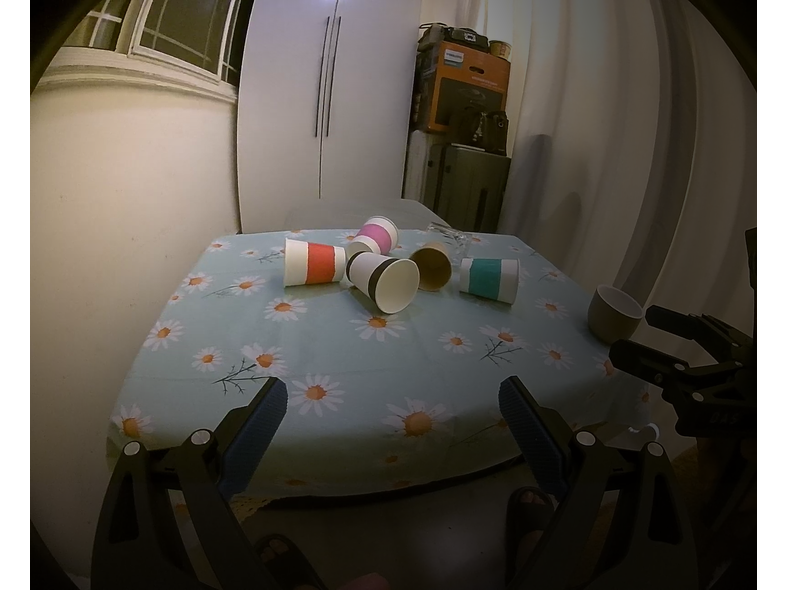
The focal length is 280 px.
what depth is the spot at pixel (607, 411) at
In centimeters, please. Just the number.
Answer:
38.5
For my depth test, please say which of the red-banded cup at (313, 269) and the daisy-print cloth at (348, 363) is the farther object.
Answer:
red-banded cup
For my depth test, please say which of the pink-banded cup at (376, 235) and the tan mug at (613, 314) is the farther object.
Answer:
pink-banded cup
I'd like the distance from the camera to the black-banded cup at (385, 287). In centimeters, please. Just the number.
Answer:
35.2
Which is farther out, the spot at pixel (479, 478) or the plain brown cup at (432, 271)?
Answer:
spot at pixel (479, 478)
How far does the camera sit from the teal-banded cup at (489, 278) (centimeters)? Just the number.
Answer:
40.0
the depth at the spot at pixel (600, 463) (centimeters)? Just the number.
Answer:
5.4
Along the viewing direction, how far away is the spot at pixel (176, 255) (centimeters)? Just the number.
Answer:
76.7
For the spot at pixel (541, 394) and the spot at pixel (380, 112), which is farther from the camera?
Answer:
spot at pixel (380, 112)
